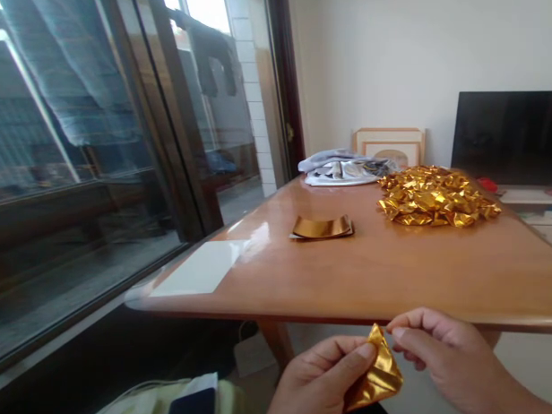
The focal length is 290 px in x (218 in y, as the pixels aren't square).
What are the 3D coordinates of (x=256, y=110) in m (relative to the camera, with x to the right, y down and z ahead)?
(-0.116, -0.771, 1.777)

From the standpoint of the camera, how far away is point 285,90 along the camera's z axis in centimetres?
159.6

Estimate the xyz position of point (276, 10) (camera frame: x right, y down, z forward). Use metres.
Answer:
(-0.009, -1.297, 1.393)

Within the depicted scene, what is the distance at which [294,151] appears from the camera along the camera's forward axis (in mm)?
1789

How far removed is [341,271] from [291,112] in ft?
4.688

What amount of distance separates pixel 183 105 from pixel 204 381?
0.930 m

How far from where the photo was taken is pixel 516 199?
53.25 inches

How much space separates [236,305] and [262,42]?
5.589 feet

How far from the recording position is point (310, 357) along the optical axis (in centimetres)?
30.4

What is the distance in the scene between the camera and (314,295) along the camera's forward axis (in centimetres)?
49.9

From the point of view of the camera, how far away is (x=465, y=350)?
0.746 feet

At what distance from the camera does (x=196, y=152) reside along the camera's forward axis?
1.047 metres

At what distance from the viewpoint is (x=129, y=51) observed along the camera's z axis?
0.895 metres

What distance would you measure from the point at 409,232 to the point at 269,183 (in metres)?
1.425

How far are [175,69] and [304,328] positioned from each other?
1082 millimetres

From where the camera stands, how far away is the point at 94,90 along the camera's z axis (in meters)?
1.808

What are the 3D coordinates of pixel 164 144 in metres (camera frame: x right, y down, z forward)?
(-0.330, -0.266, 1.031)
